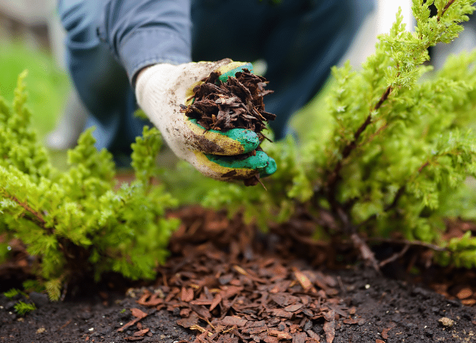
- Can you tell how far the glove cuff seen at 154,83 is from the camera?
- Close to 41.9 centimetres.
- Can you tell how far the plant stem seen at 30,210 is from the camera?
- Close to 38.7 centimetres.
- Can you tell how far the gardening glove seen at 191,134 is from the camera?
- Close to 36.8 centimetres.
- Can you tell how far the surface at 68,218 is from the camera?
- Close to 39.1 centimetres.
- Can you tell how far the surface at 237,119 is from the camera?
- Close to 35.4 centimetres.
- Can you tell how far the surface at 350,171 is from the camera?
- Close to 49.3 centimetres.
